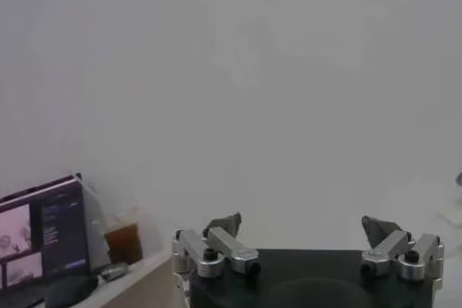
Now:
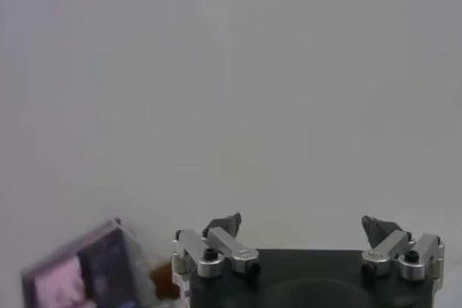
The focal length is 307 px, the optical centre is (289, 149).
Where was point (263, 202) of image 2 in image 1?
[234, 184]
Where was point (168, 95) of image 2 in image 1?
[155, 57]
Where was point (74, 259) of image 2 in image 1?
[25, 206]
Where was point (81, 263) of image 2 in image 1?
[30, 211]
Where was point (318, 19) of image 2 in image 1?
[322, 16]
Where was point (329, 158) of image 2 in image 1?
[306, 153]
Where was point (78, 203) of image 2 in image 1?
[38, 149]
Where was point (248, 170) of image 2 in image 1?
[224, 149]
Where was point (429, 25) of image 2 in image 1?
[423, 47]
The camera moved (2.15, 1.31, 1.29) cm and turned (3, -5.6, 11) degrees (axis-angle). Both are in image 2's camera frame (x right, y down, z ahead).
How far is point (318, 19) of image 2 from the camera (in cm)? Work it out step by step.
Same point in image 1: (322, 16)
Lens distortion: small
Corrected for the turn = (322, 16) rotated by (-3, 5.6, -11) degrees = (327, 27)
Parallax in x = 327 - 318 = 9 px, too small to triangulate
Depth by eye: about 73.1 cm
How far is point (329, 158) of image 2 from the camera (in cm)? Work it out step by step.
Same point in image 1: (306, 153)
Lens distortion: small
Corrected for the turn = (306, 153) rotated by (-3, 5.6, -11) degrees = (338, 163)
Parallax in x = 338 - 329 = 9 px, too small to triangulate
Depth by eye: about 72.4 cm
